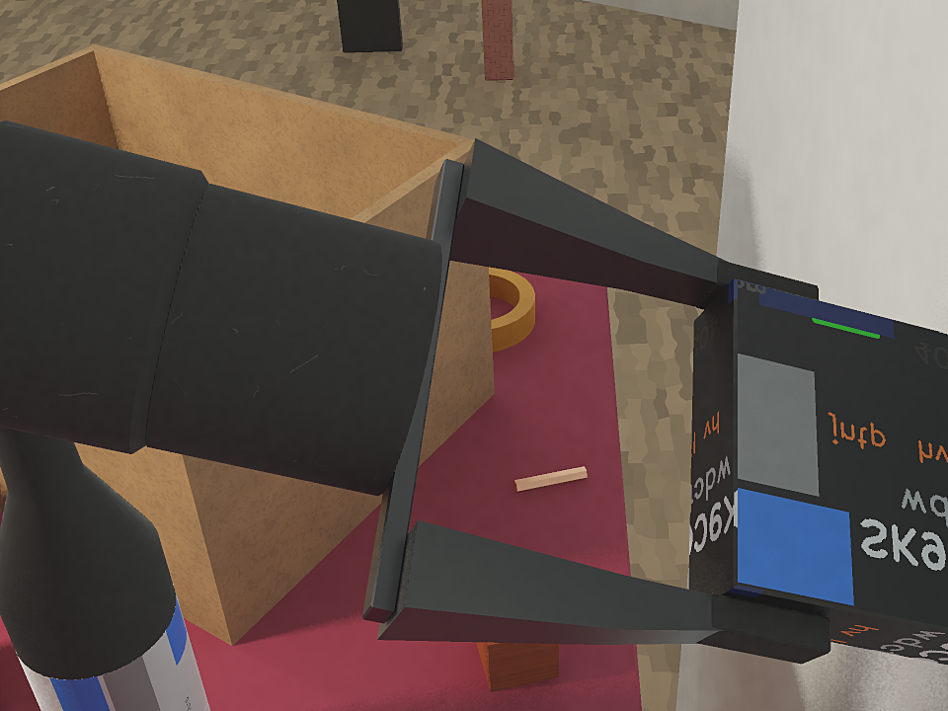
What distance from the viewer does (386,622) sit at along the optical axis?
0.878ft

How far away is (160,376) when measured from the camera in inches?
9.94

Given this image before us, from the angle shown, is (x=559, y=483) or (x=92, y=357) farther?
(x=559, y=483)

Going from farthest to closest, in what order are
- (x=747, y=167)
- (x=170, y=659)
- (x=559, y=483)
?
(x=747, y=167) > (x=559, y=483) > (x=170, y=659)

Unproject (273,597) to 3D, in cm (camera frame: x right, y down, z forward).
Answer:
(-13.0, 15.7, 73.6)

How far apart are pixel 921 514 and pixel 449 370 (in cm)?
55.8

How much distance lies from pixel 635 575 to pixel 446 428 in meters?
0.981

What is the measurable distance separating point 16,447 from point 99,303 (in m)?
0.247

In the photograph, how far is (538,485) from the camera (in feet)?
2.668

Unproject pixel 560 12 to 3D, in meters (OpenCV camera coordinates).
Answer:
(0.290, -1.151, 3.813)

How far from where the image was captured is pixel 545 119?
312.7cm

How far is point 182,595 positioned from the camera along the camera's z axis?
0.719 metres

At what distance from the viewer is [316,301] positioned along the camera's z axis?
25.7 cm

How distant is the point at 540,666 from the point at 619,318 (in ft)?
5.569

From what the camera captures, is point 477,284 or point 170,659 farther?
point 477,284

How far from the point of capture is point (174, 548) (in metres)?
0.689

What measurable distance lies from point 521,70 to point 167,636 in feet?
10.052

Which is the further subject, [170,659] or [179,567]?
[179,567]

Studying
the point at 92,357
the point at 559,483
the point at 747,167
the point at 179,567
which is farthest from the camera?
the point at 747,167

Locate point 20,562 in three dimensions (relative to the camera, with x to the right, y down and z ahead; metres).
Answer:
(-0.194, 0.089, 0.487)

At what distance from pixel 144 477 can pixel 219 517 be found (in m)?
0.049

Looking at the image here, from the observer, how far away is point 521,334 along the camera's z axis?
965mm

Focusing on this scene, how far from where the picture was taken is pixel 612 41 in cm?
357.3
